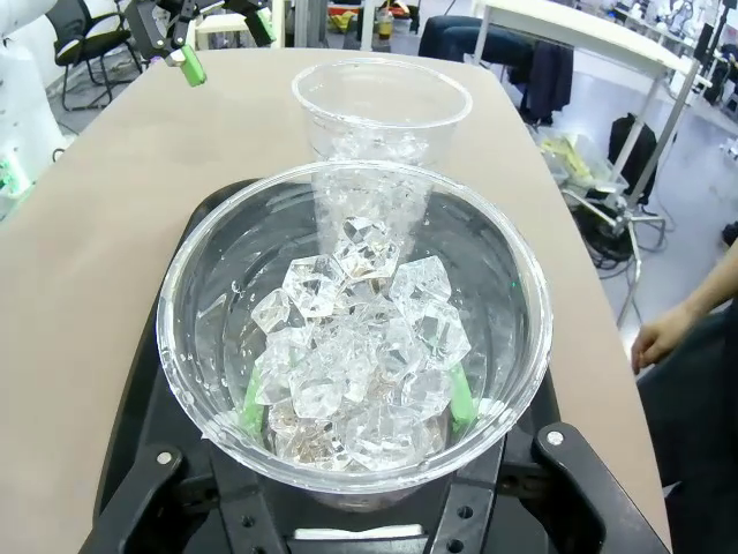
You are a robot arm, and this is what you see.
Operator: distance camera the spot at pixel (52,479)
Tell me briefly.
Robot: Somewhere near 0.181 m.
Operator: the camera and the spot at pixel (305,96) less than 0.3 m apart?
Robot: Yes
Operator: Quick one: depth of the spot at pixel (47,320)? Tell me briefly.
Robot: 0.253 m from the camera.
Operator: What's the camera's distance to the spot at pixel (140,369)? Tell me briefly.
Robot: Looks like 0.228 m.
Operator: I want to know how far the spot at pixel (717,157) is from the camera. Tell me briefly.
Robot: Looks like 2.857 m.
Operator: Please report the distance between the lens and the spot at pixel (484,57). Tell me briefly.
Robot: Maybe 2.176 m.
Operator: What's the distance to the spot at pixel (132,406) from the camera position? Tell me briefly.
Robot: It's 0.213 m away.
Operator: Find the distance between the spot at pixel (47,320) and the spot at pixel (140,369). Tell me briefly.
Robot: That's roughly 0.111 m.
